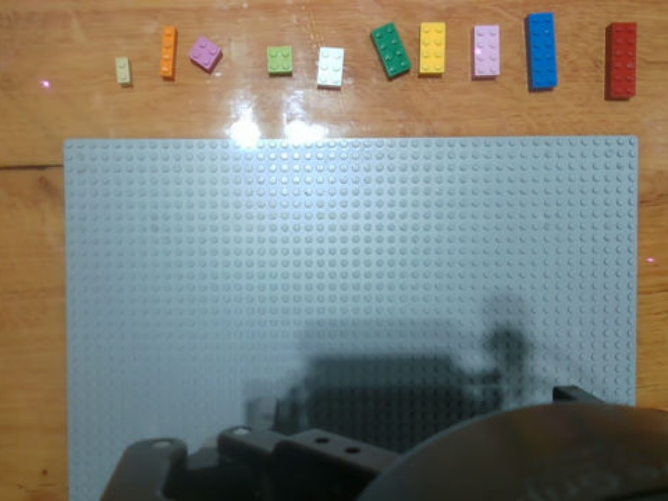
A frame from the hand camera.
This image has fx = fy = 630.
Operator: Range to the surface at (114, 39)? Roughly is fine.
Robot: 417 millimetres.
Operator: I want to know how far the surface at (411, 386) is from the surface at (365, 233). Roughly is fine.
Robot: 107 millimetres.
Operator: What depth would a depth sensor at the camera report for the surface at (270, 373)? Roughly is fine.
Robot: 423 millimetres.
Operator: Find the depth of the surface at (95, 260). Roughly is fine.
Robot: 418 millimetres.
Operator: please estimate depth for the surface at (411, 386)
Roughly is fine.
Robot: 426 millimetres.
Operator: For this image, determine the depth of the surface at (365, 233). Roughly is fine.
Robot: 425 millimetres.
